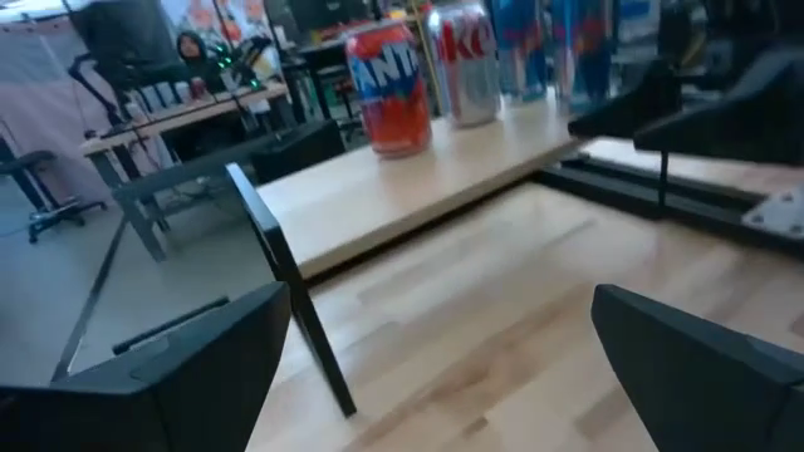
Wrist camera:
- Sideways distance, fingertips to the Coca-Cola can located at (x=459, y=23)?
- right by 0.041 m
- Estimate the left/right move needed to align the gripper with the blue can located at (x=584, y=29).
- right by 0.154 m
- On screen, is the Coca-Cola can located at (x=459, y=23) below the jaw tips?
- no
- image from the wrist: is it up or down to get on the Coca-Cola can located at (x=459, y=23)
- up
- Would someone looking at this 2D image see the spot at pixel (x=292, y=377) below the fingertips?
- yes
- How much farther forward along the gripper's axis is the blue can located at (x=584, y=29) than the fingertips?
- 0.318 m
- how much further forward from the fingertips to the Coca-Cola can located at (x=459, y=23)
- 0.351 m
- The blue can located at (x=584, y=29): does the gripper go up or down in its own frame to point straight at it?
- up
